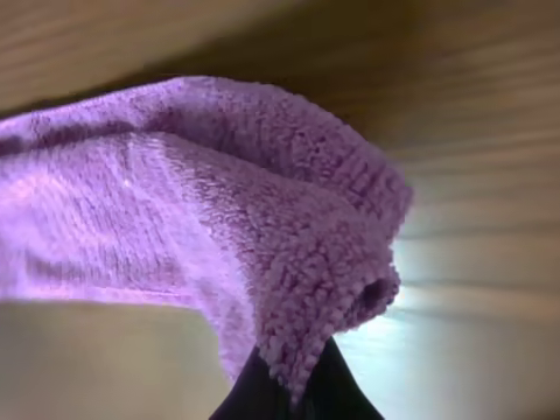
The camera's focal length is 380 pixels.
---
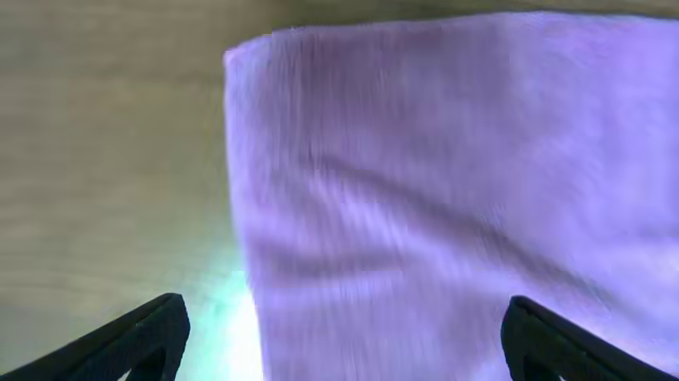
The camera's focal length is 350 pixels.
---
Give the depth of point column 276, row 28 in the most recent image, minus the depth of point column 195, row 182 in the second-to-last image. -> 81 mm
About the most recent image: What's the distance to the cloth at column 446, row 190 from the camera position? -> 221 mm
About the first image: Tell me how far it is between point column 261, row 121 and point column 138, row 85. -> 72 mm
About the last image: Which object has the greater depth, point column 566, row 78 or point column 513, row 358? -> Point column 566, row 78
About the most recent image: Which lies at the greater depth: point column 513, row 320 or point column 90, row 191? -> Point column 90, row 191
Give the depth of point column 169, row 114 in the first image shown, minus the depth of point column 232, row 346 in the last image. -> -64 mm
